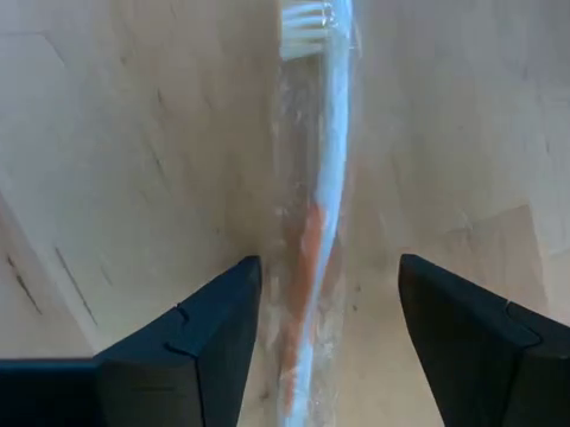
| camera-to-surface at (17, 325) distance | 10.2 cm |
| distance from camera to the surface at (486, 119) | 9.5 cm |
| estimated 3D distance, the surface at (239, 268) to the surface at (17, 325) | 6.1 cm |
